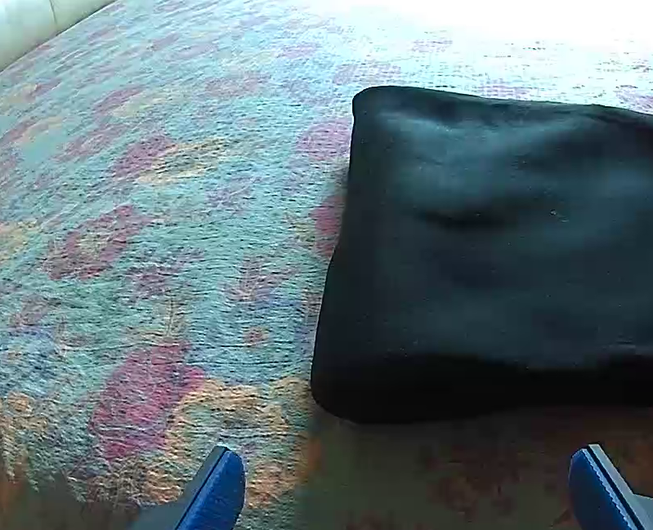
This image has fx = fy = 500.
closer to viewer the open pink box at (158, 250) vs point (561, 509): can't see any open pink box
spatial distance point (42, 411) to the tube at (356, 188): can't see any tube
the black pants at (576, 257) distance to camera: 20.3 cm
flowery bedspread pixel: (76, 216)
